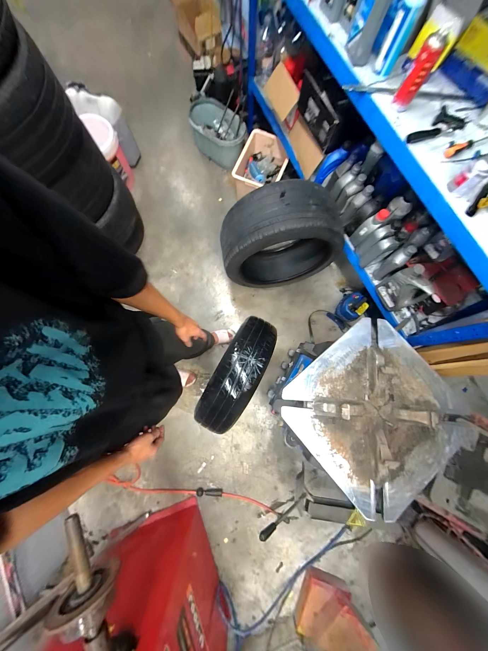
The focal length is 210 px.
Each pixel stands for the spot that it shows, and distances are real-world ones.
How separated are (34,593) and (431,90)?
2.85 m

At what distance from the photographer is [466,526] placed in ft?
2.69

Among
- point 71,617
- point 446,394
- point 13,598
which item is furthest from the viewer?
point 13,598

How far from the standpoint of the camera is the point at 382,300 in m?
1.13

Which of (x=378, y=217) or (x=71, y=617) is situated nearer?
(x=71, y=617)

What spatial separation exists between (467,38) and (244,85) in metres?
1.28

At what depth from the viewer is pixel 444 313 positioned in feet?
3.74

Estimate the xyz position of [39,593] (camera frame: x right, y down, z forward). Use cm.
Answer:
(-103.8, 136.1, 106.7)

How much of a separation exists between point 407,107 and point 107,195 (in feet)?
4.50

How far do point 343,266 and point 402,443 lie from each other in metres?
1.18

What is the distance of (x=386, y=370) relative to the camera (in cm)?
66.5

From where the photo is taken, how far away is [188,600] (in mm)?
858

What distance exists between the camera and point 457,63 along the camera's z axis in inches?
31.36

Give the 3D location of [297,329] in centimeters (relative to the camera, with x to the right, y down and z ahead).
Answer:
(39.1, 3.0, 153.2)

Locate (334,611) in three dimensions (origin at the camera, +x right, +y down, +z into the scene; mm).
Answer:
(465, 1465, 1077)

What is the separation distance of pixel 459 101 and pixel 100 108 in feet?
6.72

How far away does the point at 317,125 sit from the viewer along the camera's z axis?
118.3 cm

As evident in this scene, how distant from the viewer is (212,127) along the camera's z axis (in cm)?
173.1

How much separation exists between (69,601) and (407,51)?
2071 mm

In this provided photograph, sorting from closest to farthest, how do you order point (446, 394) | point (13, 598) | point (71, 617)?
point (71, 617) < point (446, 394) < point (13, 598)

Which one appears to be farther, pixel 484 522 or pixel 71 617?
pixel 484 522

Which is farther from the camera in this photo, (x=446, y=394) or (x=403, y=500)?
(x=446, y=394)

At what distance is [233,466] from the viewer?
4.302ft
